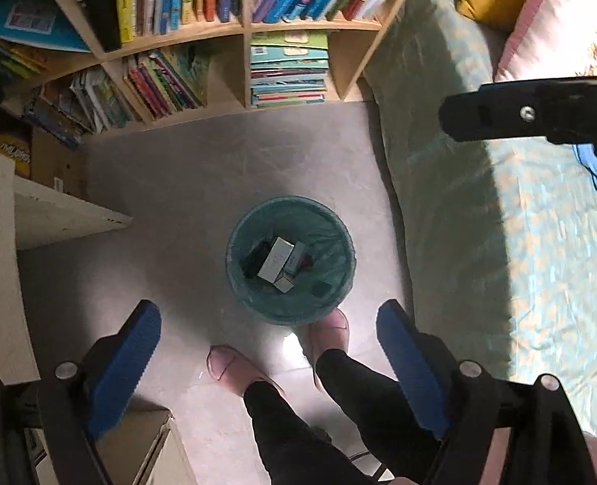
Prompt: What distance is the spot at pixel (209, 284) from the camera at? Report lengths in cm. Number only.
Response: 82.3

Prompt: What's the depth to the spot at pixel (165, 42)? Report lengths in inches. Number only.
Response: 17.5

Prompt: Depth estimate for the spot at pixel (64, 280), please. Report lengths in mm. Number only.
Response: 746

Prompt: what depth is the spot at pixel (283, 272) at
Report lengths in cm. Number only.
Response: 78.1

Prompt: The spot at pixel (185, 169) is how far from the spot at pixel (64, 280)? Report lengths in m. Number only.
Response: 0.511

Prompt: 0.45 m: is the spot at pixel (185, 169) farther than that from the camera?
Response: Yes

